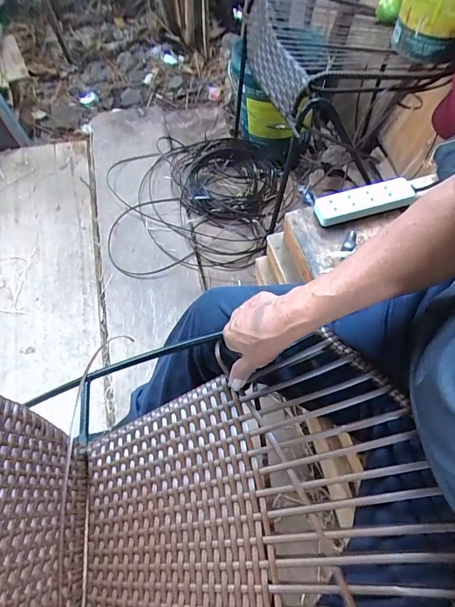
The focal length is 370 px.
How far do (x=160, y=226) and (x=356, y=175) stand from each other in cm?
66.9

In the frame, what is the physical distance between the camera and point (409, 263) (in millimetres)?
338

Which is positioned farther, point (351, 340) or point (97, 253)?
point (97, 253)

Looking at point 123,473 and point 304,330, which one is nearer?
point 304,330

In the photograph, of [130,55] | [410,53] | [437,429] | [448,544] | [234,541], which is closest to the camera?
[437,429]

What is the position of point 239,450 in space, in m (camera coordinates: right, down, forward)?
(0.014, 0.171, 0.429)

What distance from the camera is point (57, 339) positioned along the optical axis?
897 mm

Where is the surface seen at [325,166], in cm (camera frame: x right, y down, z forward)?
(34.2, -47.8, 128.5)

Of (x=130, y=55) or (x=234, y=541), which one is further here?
(x=130, y=55)

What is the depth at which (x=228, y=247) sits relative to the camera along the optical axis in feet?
3.46

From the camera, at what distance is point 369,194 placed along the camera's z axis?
2.109 ft

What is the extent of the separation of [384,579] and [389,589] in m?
0.02

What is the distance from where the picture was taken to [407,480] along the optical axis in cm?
38.0

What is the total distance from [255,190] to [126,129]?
20.84 inches

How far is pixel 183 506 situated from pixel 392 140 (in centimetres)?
120.9

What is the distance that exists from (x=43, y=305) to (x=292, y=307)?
77.9 cm

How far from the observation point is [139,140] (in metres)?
1.25

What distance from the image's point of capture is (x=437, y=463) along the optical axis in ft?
1.03

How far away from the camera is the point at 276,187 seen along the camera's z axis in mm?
1105

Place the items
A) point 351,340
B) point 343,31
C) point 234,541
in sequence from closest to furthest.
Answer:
point 234,541, point 351,340, point 343,31

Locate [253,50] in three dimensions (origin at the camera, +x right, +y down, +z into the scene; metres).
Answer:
(0.056, -0.531, 0.776)

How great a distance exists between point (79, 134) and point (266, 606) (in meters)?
1.68

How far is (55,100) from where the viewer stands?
1.62 meters
